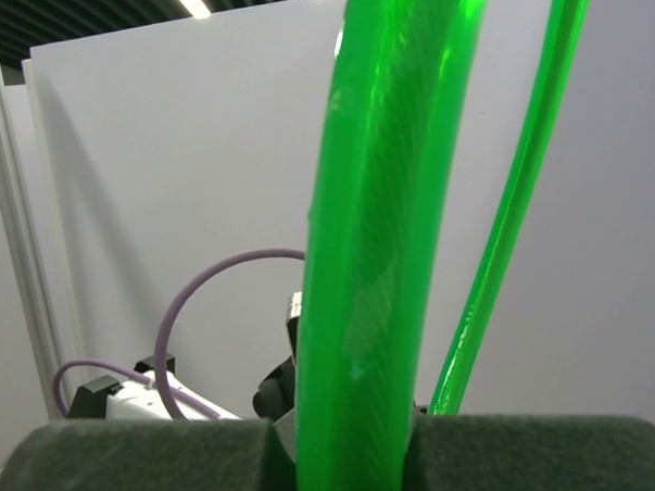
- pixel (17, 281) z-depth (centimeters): 77.7
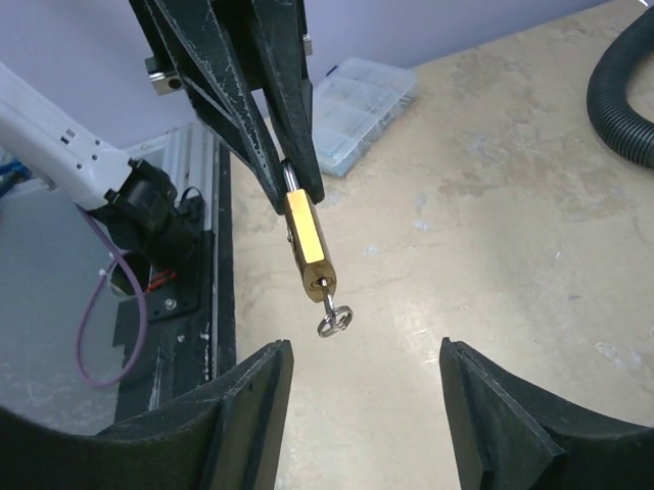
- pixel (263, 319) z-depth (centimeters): 53.9
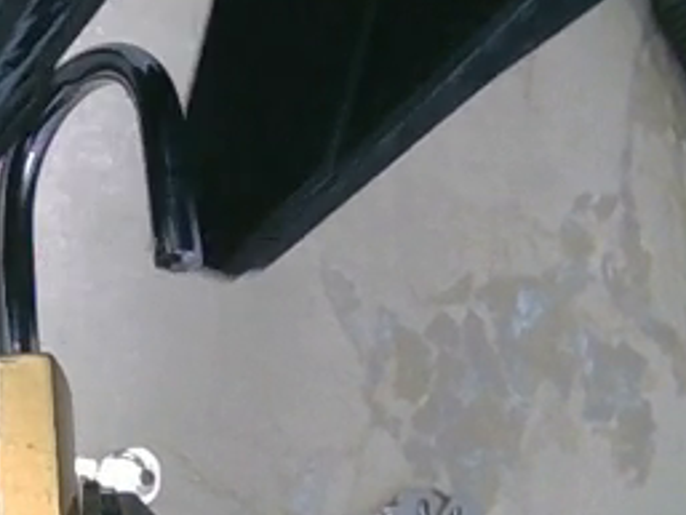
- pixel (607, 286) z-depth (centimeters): 54.9
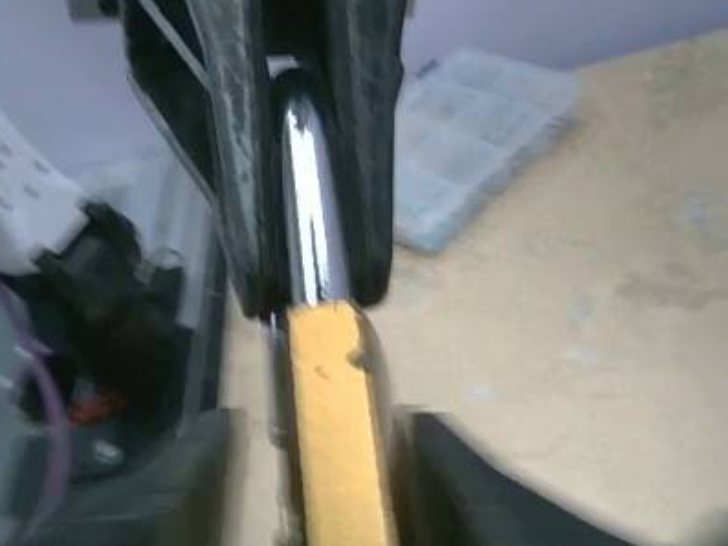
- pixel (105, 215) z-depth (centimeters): 53.0
